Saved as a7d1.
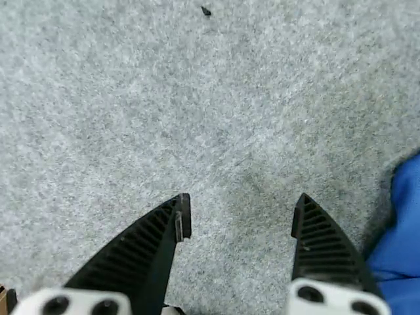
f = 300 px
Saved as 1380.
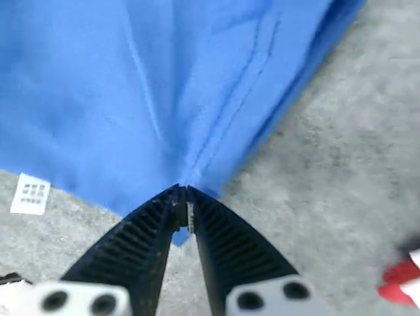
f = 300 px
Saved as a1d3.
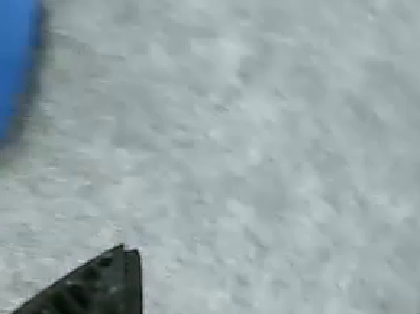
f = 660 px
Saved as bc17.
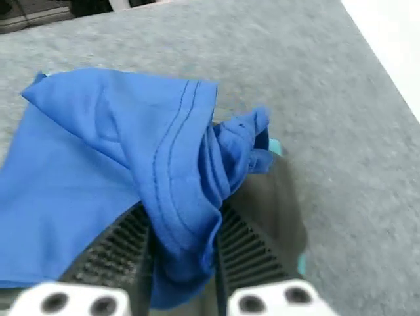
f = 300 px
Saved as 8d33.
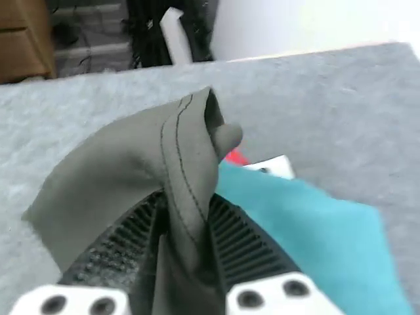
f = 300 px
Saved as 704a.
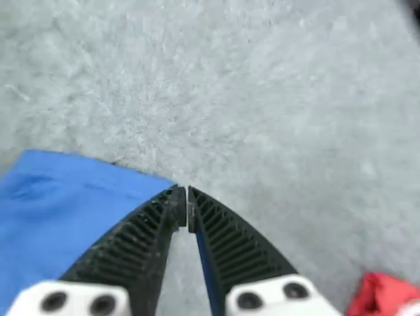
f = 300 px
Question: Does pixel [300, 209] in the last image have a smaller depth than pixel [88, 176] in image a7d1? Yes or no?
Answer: No

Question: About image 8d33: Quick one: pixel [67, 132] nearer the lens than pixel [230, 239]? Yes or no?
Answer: No

